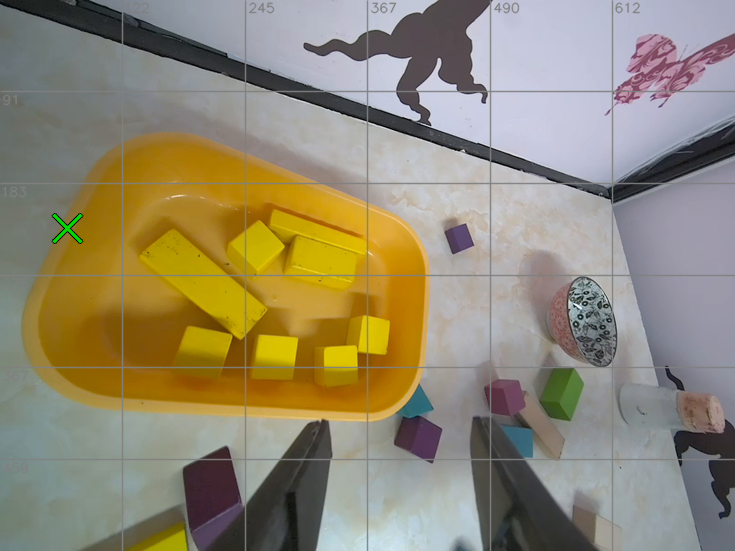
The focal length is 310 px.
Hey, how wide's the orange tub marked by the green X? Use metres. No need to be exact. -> 0.17
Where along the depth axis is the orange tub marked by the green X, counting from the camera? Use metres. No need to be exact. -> 0.17
